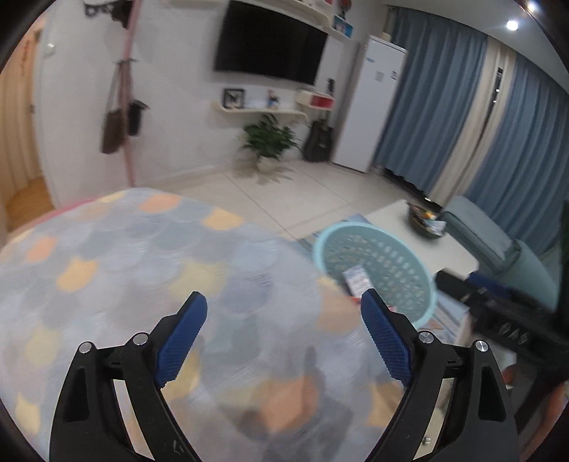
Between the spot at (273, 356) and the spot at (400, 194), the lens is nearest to the spot at (273, 356).
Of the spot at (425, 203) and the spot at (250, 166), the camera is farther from the spot at (425, 203).
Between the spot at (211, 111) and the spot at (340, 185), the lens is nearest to the spot at (211, 111).
